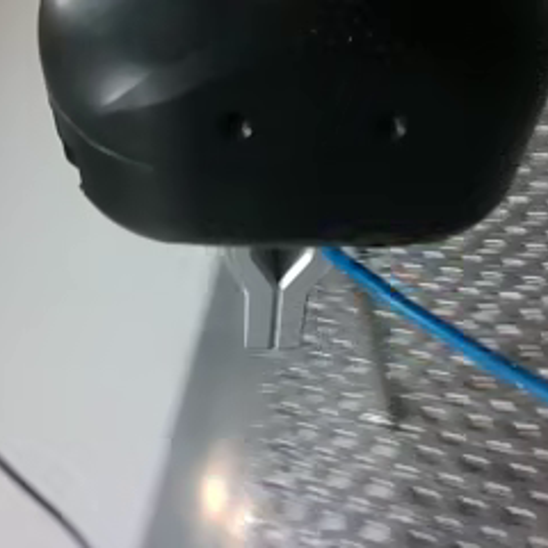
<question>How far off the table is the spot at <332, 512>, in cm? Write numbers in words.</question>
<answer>Zero centimetres</answer>
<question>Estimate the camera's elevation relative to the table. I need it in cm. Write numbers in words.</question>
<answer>Thirty-four centimetres</answer>
